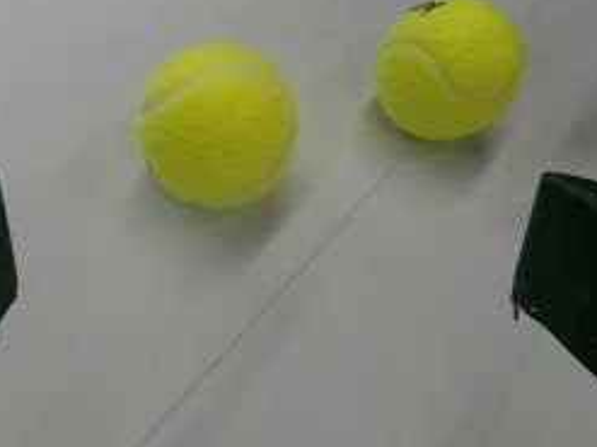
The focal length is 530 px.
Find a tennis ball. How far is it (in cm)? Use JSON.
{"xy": [216, 122], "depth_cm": 18.9}
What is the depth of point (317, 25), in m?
0.317
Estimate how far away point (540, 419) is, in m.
0.197
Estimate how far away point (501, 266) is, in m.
0.233
